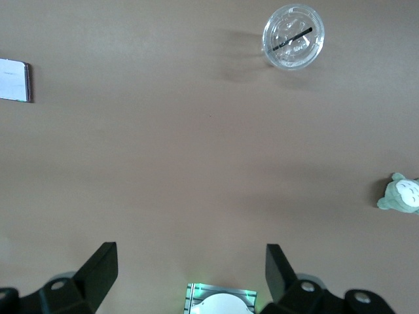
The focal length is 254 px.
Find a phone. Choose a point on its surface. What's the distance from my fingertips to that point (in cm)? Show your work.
Where the fingertips would meet: at (194, 250), depth ≈ 16.4 cm
Phone: at (15, 79), depth ≈ 55.6 cm
Forward = object depth - fingertip depth = 55.6 - 16.4 = 39.2 cm
Right of the fingertips ≈ -42.3 cm
Down from the fingertips ≈ -23.4 cm
Straight-line distance = sqrt(forward^2 + right^2 + down^2) = sqrt(39.2^2 + (-42.3)^2 + (-23.4)^2) = 62.2 cm
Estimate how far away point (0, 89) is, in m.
0.56
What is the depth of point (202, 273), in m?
0.70
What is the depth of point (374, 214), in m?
0.64
